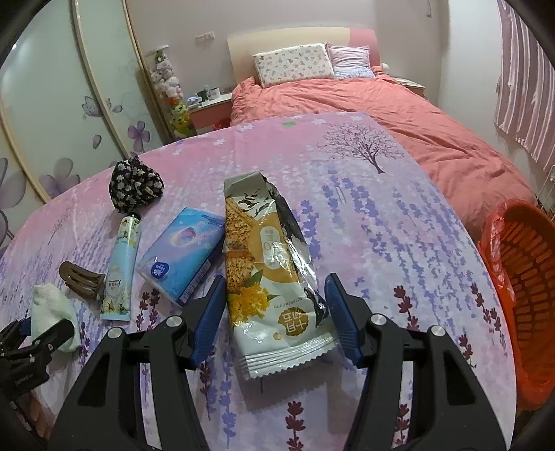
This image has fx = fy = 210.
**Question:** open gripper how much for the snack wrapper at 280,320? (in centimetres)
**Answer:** It measures about 4.9 cm.

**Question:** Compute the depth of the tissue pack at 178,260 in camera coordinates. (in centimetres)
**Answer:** Roughly 13.4 cm from the viewpoint.

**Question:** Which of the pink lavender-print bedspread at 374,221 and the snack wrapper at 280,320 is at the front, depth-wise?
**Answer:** Closer: the snack wrapper

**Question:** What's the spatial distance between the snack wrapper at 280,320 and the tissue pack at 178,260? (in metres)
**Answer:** The distance is about 0.083 m.

